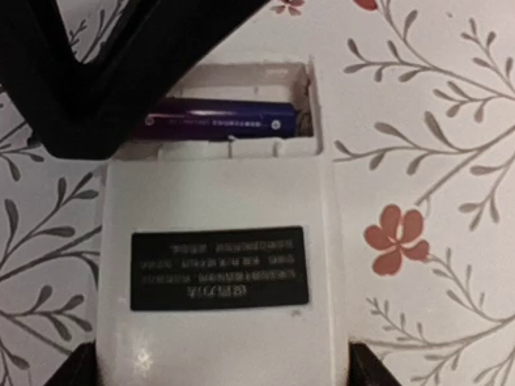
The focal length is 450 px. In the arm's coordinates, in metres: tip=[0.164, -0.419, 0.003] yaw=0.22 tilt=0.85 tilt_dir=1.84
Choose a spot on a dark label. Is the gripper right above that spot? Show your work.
Dark label: at (237, 267)
Where the gripper would land: (221, 366)
Offset right in the image ≈ 0.004 m
Offset up in the image ≈ 0.023 m
Image right, in the arm's axes = (cos(yaw), sin(yaw)) = (cos(0.22), sin(0.22)) = (0.976, 0.218)
Image up, in the arm's axes = (-sin(yaw), cos(yaw)) = (-0.218, 0.976)
Move = offset right * image right + offset up * image up = 0.004 * (0.976, 0.218) + 0.023 * (-0.218, 0.976) = (-0.001, 0.023) m
New position = tip + move = (0.164, -0.419) + (-0.001, 0.023) = (0.163, -0.396) m
Distance to move = sqrt((-0.001)^2 + 0.023^2) = 0.023 m
Lined up (within 0.02 m)? 0.023 >= 0.02, so no
